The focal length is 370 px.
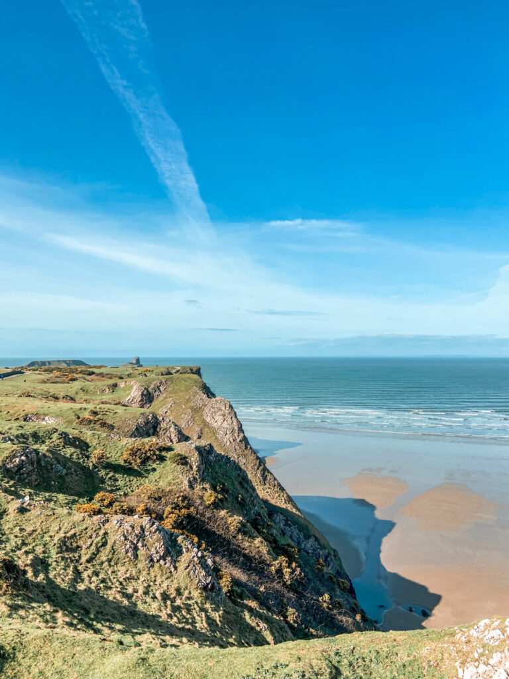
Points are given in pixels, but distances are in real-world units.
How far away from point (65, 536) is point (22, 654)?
6145mm

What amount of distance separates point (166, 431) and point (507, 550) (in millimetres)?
36756

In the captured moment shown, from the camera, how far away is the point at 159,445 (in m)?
28.5

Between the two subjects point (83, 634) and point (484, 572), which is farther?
point (484, 572)

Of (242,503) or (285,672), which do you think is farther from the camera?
(242,503)

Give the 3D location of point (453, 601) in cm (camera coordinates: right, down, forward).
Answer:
(1643, 2157, 3056)

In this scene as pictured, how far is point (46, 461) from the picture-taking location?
23.2 metres

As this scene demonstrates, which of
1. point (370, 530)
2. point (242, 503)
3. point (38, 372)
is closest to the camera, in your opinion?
point (242, 503)

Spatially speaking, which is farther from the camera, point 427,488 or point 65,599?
point 427,488

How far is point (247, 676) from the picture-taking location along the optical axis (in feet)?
41.4

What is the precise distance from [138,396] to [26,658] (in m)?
44.1

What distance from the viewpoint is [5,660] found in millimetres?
11484

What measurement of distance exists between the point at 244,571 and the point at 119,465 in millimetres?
11619

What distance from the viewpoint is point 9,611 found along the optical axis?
1345cm

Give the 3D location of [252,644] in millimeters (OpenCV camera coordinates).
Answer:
(-101, 13346, 16203)

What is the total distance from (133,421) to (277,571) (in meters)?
21.9

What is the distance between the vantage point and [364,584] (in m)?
33.7

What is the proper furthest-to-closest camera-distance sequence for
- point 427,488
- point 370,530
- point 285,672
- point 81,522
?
point 427,488 → point 370,530 → point 81,522 → point 285,672

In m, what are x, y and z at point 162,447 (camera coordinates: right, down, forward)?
(-7.08, 8.36, 28.58)

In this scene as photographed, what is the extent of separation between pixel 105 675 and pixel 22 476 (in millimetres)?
13353

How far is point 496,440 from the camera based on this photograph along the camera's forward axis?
75875 mm

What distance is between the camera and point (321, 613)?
2247 centimetres

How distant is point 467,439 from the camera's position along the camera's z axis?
7706 cm
